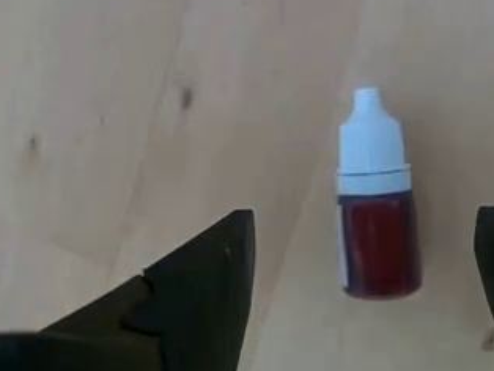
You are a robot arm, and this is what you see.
<question>Is the tiny spice bottle narrow enough to be grasped by fingers that can open only to 4 cm?</question>
<answer>yes</answer>
<question>Left or right: in which direction does the white cap at x=372, y=173 need to move to be horizontally centred, with the camera kept still?</question>
<answer>left</answer>
<question>With an aperture of 3 cm, is the gripper wide enough for the white cap at x=372, y=173?</question>
<answer>yes</answer>
